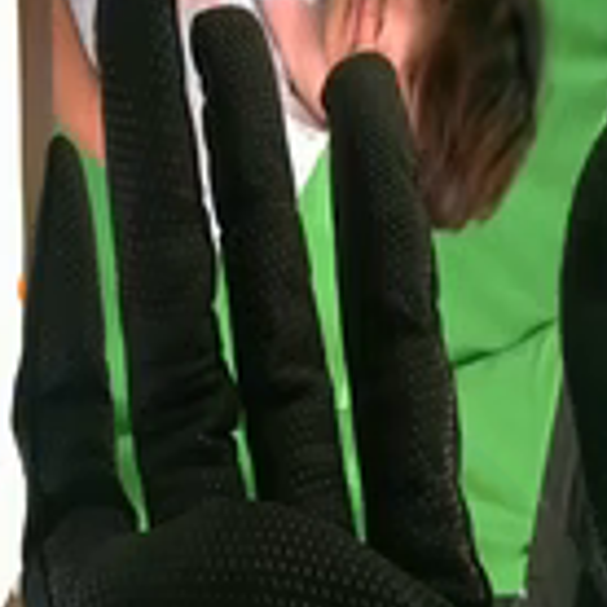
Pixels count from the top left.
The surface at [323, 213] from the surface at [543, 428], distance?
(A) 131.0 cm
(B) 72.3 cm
B
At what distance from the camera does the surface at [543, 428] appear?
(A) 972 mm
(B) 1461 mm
B
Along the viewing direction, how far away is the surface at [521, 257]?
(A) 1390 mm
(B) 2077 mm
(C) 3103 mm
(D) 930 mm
A
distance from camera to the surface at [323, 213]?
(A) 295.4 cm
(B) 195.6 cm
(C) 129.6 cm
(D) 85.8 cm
C
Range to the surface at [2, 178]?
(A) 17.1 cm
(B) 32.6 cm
B
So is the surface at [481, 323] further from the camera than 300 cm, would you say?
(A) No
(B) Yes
A
